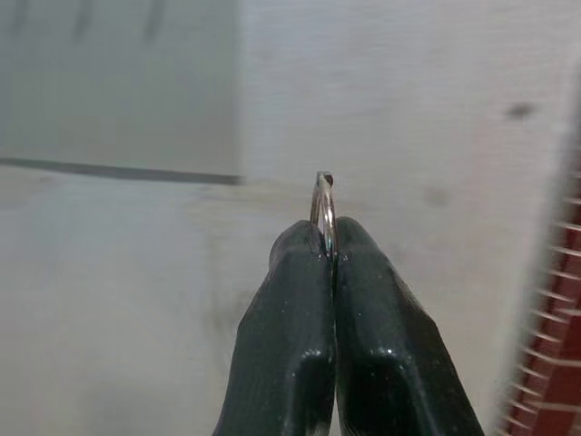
(1) what is distance between the point at (225, 107) and the point at (161, 252)
In centimeters, please.
Solution: approx. 16 centimeters
(2) Is the gap between the camera and the point at (368, 45) smaller than 50 centimeters? Reply YES or NO.
Solution: YES
(3) Check whether the point at (533, 168) lies at a greater depth than the point at (490, 354). Reply YES or NO.
Solution: NO
(4) depth from camera for the point at (327, 68)
In centimeters, please.
Solution: approx. 29 centimeters
(5) Of the point at (225, 107) and the point at (161, 252), which sits deeper in the scene?
Solution: the point at (161, 252)
